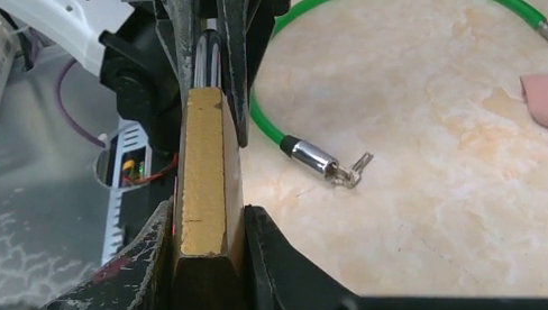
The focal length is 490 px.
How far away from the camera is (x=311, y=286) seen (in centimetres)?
8.6

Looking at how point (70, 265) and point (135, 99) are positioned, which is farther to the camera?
point (70, 265)

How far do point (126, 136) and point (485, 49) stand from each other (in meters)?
0.385

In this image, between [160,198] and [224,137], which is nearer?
[224,137]

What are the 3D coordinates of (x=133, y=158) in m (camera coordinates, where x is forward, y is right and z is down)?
(0.513, -0.152, 0.004)

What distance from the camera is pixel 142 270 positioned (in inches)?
3.59

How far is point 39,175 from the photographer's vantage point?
0.536 metres

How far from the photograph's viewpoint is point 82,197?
1.629ft

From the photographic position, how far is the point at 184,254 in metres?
0.084

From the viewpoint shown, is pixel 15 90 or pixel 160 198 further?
pixel 15 90

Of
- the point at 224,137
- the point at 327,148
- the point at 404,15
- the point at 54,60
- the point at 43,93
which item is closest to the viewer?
the point at 224,137

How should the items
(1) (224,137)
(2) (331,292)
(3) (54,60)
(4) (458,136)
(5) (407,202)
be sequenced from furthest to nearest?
1. (3) (54,60)
2. (4) (458,136)
3. (5) (407,202)
4. (1) (224,137)
5. (2) (331,292)

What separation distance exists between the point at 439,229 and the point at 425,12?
0.899 ft

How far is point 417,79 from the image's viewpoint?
48.6cm

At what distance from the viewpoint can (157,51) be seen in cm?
39.5

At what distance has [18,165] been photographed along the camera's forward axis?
55.8 cm

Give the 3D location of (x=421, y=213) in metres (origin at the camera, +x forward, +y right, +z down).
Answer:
(0.393, 0.115, 0.046)

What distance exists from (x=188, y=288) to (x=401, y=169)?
35.9 cm

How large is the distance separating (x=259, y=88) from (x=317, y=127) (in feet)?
0.316

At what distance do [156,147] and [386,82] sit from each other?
0.787ft

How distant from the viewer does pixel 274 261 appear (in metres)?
0.099

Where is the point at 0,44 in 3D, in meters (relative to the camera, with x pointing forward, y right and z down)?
(0.686, -0.408, -0.165)

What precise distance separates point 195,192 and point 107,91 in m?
0.557
